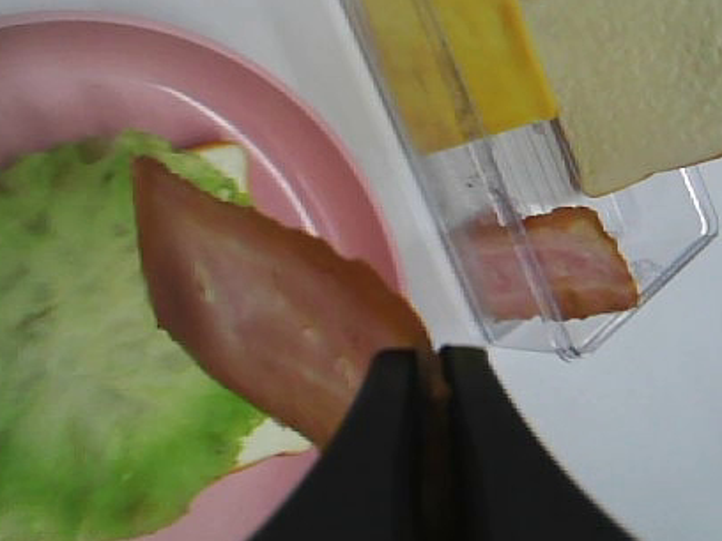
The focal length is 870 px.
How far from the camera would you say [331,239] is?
0.33 meters

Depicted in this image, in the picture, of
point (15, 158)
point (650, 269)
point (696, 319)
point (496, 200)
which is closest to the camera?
point (15, 158)

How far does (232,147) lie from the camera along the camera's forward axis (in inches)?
11.75

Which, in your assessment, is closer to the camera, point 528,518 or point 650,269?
point 528,518

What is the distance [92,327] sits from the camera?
10.20 inches

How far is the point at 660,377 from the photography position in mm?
465

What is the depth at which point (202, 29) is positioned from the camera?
1.059 ft

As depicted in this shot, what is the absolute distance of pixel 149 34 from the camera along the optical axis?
275mm

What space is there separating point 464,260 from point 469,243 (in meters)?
0.01

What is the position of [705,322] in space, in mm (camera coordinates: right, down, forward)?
(198, 30, 496)

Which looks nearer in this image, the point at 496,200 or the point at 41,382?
the point at 41,382

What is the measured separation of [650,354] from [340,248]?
21.8 cm

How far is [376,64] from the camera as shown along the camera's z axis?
1.191 ft

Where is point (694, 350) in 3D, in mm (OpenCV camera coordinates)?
(187, 45, 487)

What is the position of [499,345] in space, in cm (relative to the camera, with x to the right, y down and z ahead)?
(6.2, 3.3, 39.0)

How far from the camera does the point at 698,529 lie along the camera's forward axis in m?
0.47

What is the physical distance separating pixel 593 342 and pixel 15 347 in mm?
216

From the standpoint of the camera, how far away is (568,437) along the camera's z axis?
417mm

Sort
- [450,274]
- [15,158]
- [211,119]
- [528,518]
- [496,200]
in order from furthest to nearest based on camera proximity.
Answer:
[450,274] > [496,200] > [211,119] > [15,158] > [528,518]

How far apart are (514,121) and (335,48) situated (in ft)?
0.29

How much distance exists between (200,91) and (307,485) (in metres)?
0.23

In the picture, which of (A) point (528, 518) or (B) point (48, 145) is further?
(B) point (48, 145)

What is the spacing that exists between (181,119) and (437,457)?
0.22 m
